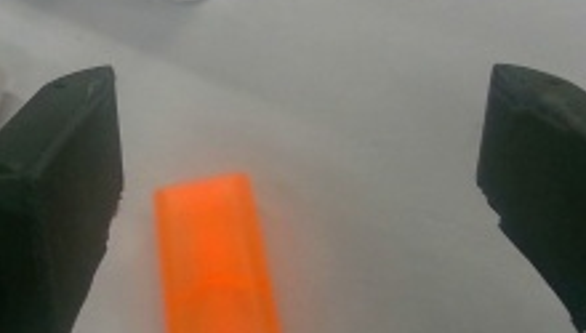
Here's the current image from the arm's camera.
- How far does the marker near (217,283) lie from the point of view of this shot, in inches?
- Around 5 in.
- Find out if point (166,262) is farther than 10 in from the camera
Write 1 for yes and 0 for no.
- 0
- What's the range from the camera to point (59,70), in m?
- About 0.17 m from the camera.
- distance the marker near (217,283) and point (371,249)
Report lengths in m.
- About 0.04 m, straight-line.
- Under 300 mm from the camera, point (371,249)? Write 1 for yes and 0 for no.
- 1
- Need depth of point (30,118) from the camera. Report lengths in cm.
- Looks like 8 cm.
